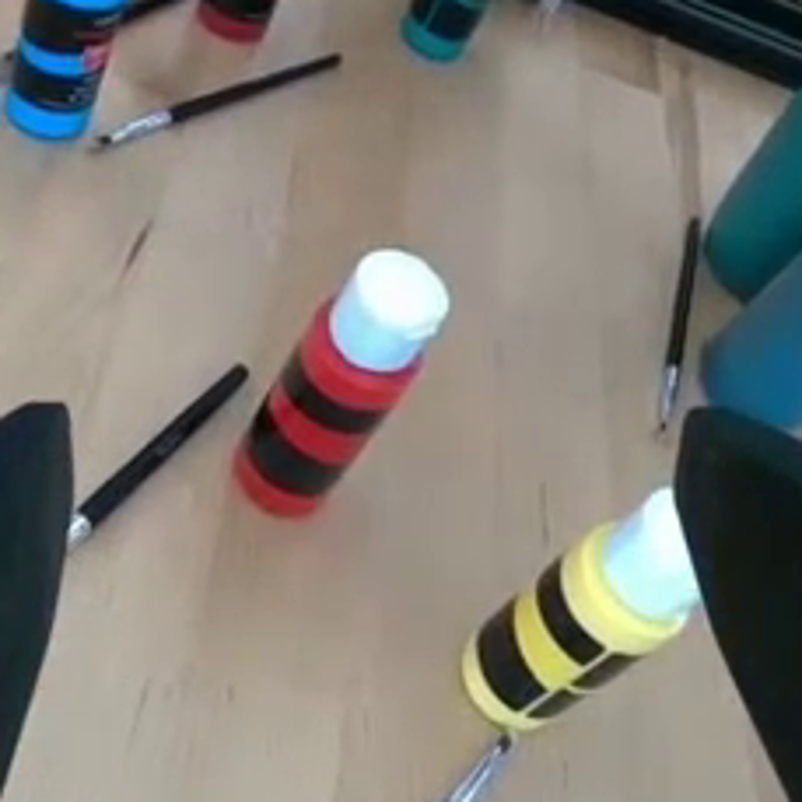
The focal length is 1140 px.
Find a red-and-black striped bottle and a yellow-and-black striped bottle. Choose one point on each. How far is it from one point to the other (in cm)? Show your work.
Red-and-black striped bottle: at (351, 362), depth ≈ 31.3 cm
Yellow-and-black striped bottle: at (611, 600), depth ≈ 29.2 cm
Difference across the image ≈ 8.9 cm
Depth difference = 31.3 - 29.2 = 2.1 cm
Total distance = sqrt(difference across the image^2 + depth difference^2) = sqrt(8.9^2 + 2.1^2) = 9.1 cm
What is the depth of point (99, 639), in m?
0.319
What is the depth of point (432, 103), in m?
0.533
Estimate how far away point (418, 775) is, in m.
0.324
